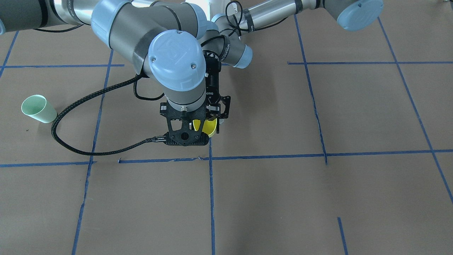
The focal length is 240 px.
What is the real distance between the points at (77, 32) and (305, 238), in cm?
117.8
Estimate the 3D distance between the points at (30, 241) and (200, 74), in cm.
75.5
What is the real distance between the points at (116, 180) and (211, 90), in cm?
43.1
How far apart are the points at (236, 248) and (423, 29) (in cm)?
127.7
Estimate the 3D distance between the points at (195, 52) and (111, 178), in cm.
62.9
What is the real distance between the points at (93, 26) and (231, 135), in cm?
57.6
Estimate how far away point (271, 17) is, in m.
0.821
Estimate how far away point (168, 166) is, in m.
0.817
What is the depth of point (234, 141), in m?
0.865
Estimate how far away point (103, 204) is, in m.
0.759
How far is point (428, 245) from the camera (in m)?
0.752
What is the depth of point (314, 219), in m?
0.767
